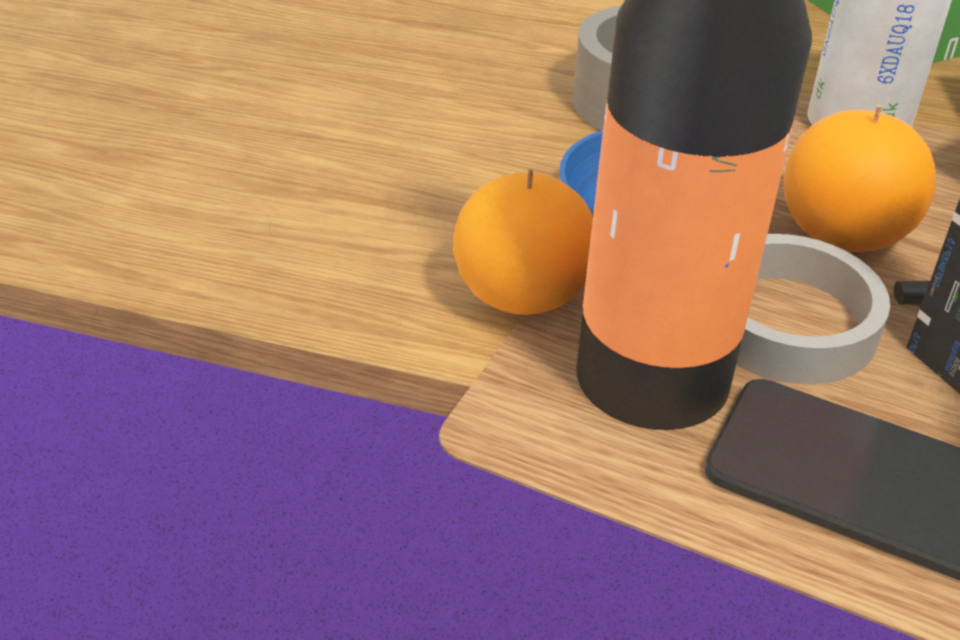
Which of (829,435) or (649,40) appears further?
(829,435)

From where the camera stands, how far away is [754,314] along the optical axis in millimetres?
612

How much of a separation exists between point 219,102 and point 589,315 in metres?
0.351

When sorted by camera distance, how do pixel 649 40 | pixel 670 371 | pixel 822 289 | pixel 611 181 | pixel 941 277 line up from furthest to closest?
pixel 822 289
pixel 941 277
pixel 670 371
pixel 611 181
pixel 649 40

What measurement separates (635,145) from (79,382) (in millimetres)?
1508

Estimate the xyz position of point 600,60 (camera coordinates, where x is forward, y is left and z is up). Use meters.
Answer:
(0.724, -0.075, 0.162)

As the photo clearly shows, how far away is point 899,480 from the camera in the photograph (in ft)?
1.686

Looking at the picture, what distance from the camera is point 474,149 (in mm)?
732

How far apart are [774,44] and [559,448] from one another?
20.6cm

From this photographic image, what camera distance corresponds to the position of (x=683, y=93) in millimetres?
434

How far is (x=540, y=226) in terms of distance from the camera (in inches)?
22.08

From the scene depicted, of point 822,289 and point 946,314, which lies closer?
point 946,314

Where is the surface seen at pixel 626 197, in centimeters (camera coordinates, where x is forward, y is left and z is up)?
(47.7, -6.0, 5.0)

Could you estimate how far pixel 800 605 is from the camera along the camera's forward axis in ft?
4.980

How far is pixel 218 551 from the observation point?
5.103ft

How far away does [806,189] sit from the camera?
0.627 metres

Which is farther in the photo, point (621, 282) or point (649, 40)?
point (621, 282)

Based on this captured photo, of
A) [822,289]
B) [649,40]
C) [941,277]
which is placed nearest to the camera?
[649,40]

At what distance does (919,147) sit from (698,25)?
0.250 metres

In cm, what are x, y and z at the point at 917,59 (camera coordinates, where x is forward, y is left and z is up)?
(69.9, -26.3, 15.7)

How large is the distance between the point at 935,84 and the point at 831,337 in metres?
0.342

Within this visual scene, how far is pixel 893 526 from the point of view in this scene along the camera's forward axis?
0.494m

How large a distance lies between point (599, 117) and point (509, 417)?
0.273 metres
